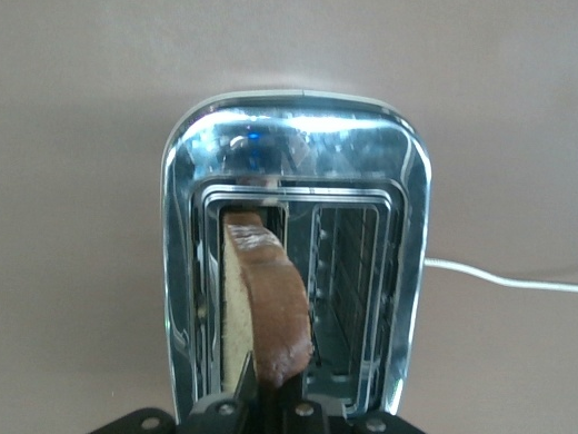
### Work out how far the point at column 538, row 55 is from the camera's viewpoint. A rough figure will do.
399 millimeters.

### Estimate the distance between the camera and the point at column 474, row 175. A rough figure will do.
428 millimeters.

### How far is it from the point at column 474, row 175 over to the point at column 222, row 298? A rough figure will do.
302 millimeters.

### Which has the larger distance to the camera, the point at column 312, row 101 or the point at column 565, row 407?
The point at column 565, row 407.

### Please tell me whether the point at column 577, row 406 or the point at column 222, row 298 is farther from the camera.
The point at column 577, row 406.

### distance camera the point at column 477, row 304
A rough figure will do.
472 millimeters.

